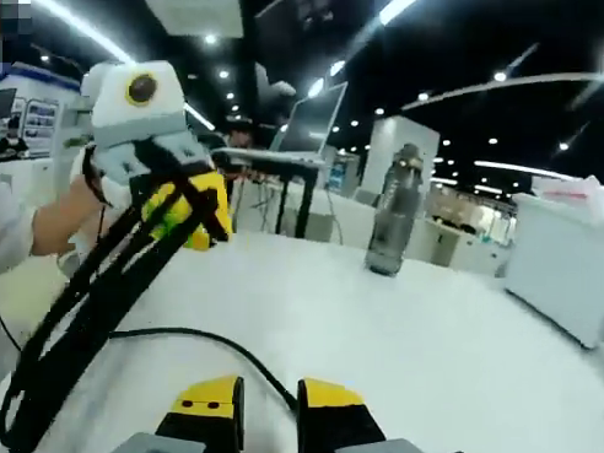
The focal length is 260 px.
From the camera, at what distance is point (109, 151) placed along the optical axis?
0.490 feet

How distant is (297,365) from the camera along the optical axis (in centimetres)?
17.7

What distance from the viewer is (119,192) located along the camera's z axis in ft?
0.409

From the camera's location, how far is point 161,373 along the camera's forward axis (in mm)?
130

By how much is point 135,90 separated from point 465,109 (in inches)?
194.05

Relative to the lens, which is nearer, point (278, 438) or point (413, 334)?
point (278, 438)

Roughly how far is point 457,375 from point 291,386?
168mm

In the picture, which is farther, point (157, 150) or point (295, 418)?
point (157, 150)

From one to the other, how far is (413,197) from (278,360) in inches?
14.22

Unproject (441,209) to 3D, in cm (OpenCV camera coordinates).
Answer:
(227.4, -32.6, 380.6)

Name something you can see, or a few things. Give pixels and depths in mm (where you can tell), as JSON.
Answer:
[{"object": "white desktop", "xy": [463, 351], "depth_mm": 233}, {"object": "coiled black data cable", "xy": [96, 314]}]

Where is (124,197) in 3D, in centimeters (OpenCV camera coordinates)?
(-10.3, -2.0, 12.6)

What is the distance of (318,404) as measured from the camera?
0.077 meters

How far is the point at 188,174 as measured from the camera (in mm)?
142

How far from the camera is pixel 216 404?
0.232 feet

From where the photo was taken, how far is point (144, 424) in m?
0.089

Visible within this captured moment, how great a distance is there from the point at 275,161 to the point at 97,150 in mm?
520

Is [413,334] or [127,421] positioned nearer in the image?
[127,421]
